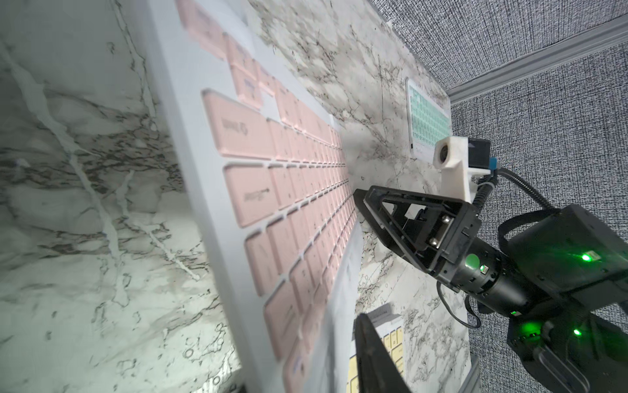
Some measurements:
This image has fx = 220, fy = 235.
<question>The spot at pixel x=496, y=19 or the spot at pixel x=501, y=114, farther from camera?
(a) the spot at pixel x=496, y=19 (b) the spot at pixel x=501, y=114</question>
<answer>b</answer>
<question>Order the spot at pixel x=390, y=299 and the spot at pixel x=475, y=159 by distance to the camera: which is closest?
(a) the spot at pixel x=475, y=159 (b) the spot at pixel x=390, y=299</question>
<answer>a</answer>
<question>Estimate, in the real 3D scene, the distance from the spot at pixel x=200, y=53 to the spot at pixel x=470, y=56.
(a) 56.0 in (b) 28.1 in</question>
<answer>b</answer>
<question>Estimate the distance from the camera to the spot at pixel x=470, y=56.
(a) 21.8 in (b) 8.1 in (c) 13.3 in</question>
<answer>a</answer>
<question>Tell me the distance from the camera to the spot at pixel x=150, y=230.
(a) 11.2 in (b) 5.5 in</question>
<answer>b</answer>
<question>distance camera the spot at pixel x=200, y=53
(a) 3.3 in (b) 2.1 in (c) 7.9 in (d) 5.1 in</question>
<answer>b</answer>
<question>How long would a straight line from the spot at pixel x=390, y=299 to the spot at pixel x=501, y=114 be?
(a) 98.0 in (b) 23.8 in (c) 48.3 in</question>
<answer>b</answer>
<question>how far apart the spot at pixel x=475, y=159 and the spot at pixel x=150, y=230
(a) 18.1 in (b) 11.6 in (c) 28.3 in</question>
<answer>b</answer>
